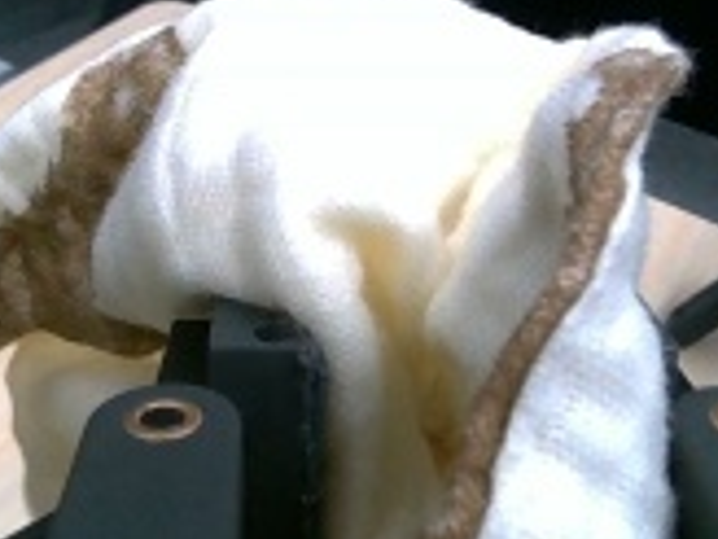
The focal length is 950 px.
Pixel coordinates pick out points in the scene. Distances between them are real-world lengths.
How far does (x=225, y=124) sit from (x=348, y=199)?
0.60 inches

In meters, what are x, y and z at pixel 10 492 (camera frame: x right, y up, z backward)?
(-0.139, -0.088, -0.377)

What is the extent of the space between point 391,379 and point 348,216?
0.050 ft

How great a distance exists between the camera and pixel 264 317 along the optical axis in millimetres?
88

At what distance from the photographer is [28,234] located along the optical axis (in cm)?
11.4

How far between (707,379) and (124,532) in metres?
0.437

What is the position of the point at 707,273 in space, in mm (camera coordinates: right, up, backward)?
(183, -2, -512)

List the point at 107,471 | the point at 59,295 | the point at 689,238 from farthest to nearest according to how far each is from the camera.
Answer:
the point at 689,238
the point at 59,295
the point at 107,471

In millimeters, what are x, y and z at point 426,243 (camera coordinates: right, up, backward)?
(6, 2, -86)

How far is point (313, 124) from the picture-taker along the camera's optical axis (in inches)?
3.56

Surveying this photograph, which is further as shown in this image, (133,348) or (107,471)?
(133,348)

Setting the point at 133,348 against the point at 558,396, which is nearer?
the point at 558,396

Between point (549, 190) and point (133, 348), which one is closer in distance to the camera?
point (549, 190)

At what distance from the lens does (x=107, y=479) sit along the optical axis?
0.067 metres

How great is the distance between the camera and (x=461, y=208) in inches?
3.41

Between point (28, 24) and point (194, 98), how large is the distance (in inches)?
72.96

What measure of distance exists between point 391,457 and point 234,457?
0.020 meters

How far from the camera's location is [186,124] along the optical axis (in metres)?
0.093

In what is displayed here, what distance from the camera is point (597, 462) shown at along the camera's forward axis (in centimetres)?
7.1

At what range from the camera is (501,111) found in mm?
91

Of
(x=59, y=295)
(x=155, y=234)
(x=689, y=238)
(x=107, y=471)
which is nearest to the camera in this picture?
(x=107, y=471)

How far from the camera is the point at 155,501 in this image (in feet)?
0.213

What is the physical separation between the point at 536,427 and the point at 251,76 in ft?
0.148
